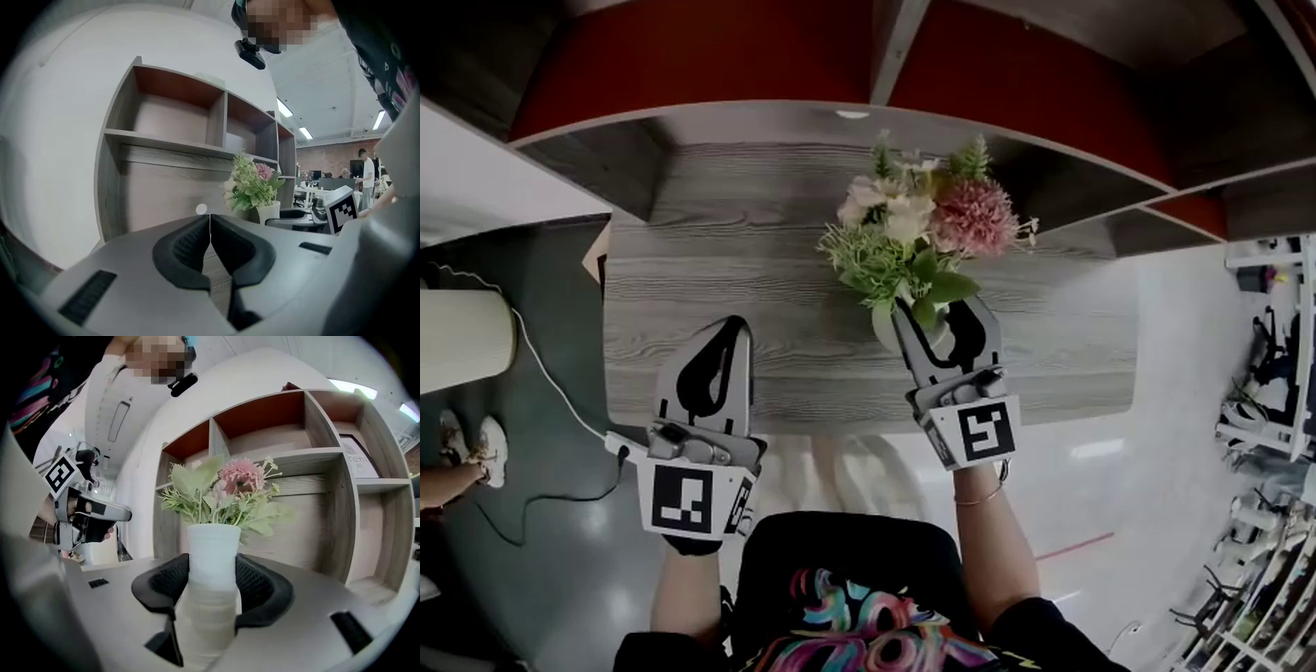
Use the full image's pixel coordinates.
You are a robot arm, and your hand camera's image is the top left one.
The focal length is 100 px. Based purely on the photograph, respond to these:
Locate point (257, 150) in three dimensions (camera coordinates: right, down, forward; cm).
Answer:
(27.3, -10.1, 53.6)

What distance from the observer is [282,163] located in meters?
0.624

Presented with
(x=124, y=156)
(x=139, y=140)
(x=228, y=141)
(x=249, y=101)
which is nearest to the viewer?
(x=139, y=140)

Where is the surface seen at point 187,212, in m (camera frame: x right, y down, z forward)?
(-0.093, 0.182, 0.375)

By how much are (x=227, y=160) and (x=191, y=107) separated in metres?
0.275

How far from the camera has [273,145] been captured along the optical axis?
445 mm

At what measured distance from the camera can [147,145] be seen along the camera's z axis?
0.900 feet

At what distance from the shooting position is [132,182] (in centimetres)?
29.0

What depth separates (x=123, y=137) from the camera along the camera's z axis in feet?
0.635

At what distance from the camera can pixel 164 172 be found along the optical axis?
1.100ft

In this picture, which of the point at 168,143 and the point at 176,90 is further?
the point at 176,90

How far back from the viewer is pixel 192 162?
0.376m

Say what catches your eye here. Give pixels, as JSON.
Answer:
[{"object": "flowers", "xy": [253, 187]}]

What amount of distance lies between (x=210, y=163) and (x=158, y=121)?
26.0 cm

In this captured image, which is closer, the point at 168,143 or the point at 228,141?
the point at 168,143

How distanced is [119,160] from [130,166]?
0.044 m

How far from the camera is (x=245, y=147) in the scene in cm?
51.3

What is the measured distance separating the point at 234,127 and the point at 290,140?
45.8cm
